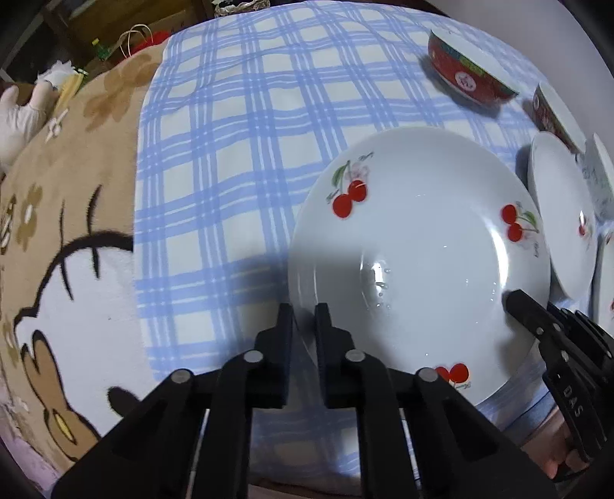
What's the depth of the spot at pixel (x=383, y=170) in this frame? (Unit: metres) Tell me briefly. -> The distance from the camera to the spot at pixel (x=383, y=170) is 0.143 m.
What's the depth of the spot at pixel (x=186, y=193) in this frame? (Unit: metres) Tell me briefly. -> From the lens, the spot at pixel (x=186, y=193) is about 0.159 m away.
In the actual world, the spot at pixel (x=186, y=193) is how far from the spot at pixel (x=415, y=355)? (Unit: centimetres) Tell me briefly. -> Going straight from the spot at pixel (x=186, y=193) to the spot at pixel (x=415, y=355) covers 19.5 cm.
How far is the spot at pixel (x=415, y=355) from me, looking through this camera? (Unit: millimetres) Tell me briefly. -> Relative to the camera, the spot at pixel (x=415, y=355) sits at a depth of 126 mm.
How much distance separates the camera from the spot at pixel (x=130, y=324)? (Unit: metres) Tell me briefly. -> The camera sees the spot at pixel (x=130, y=324) at a depth of 0.143 m.
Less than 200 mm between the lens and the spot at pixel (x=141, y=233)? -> Yes
